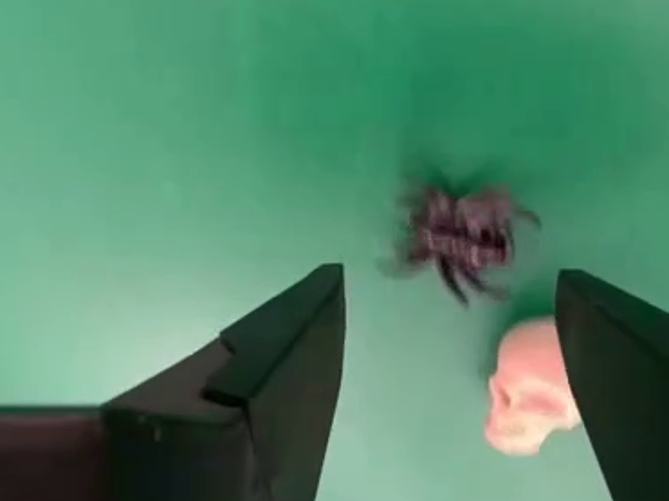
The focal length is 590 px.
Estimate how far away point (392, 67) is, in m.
0.111
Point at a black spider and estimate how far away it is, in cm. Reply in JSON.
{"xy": [458, 231], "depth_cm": 12.2}
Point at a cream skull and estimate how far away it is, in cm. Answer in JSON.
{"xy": [527, 384], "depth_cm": 12.2}
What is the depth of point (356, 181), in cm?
12.1
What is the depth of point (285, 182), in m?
0.122
